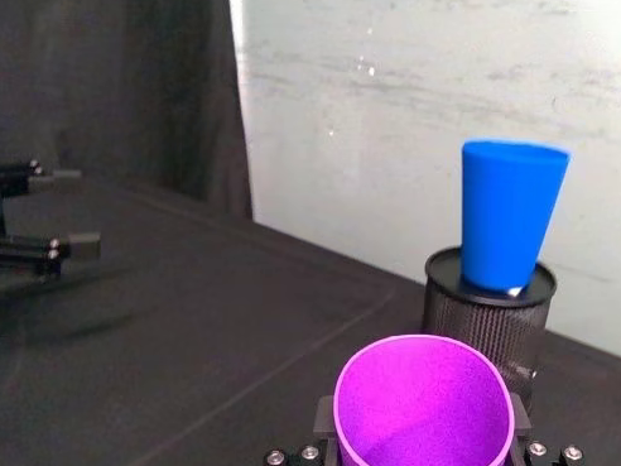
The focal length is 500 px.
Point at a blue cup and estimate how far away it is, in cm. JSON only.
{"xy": [511, 178], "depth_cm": 27.1}
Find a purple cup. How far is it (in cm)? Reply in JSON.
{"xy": [424, 418], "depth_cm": 17.2}
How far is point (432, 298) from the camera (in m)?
0.32
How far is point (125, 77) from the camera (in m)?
0.81
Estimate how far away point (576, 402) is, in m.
0.36
